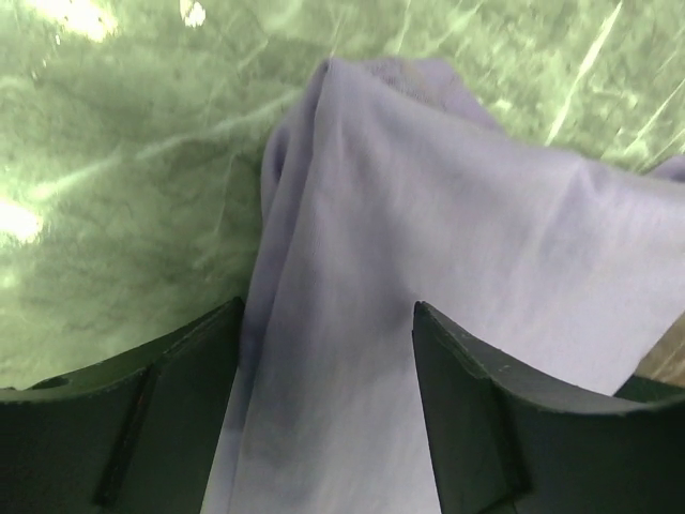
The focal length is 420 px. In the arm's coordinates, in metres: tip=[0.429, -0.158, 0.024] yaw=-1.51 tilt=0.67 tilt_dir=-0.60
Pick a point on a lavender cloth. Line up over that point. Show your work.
Lavender cloth: at (400, 198)
Going straight down, the gripper lands at: (324, 309)
Gap right in the picture ≈ 0.030 m
Gap up in the picture ≈ 0.037 m
Picture right, in the arm's axes = (cos(yaw), sin(yaw)) = (cos(-1.51), sin(-1.51)) = (0.061, -0.998)
Picture up, in the arm's axes = (-sin(yaw), cos(yaw)) = (0.998, 0.061)
Move = gap right × picture right + gap up × picture up = 0.030 × (0.061, -0.998) + 0.037 × (0.998, 0.061) = (0.039, -0.028) m
Goal = tip + move = (0.429, -0.158) + (0.039, -0.028) = (0.468, -0.186) m
Length of the move = √(0.039² + (-0.028)²) = 0.048 m
Already lined up (within 0.02 m)? 0.048 ≥ 0.02, so no
